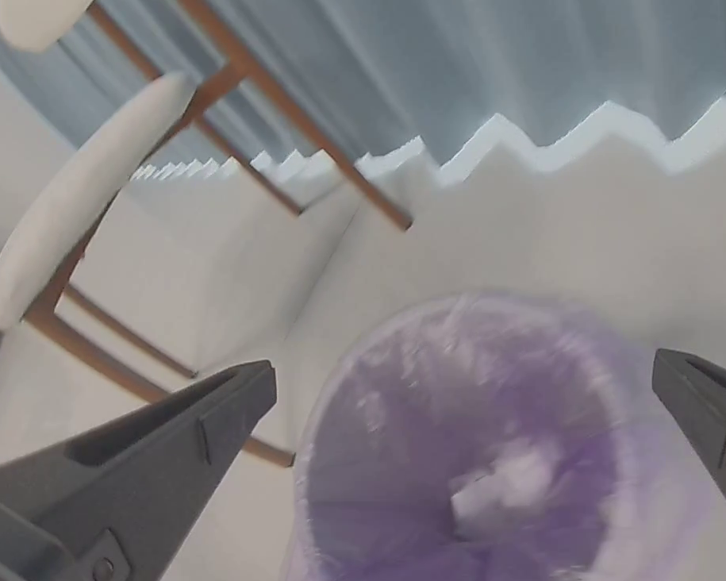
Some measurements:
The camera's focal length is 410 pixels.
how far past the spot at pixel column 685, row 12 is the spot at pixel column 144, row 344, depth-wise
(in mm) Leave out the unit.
518
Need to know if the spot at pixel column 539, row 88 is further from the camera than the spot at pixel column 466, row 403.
yes
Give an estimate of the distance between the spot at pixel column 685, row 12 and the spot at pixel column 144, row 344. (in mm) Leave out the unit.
1019
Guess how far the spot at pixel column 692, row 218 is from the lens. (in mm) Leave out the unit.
406
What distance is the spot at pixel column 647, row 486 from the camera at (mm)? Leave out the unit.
164
